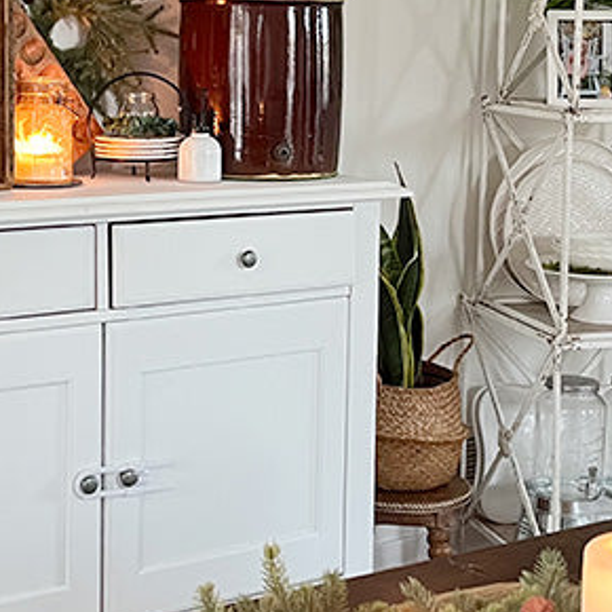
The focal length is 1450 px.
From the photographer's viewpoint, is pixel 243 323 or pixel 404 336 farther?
pixel 404 336

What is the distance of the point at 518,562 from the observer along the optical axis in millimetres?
1429

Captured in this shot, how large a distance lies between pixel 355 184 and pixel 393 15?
0.69 metres

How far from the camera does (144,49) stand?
2.77 m

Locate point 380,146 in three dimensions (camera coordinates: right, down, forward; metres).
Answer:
(0.16, -0.35, 3.17)

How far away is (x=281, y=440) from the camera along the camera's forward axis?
2581 mm

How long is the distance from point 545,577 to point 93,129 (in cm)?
172

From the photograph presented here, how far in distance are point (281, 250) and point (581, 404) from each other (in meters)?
1.00

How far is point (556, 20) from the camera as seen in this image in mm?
2931

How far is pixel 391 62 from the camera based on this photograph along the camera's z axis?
3.14 metres

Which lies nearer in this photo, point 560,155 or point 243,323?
point 243,323

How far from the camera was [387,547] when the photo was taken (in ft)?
10.9

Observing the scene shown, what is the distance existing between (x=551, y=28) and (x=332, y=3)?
53cm

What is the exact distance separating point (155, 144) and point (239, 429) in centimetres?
52

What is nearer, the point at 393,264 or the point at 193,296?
the point at 193,296

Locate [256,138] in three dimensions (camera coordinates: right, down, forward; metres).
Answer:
(-0.09, -0.30, 2.61)

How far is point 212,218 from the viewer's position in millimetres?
2442

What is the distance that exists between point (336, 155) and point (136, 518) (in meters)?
0.76

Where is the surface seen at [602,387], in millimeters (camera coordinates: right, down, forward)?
(688, 186, 3484)

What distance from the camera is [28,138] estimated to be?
2.44 meters

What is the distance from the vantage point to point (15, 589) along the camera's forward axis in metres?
2.32
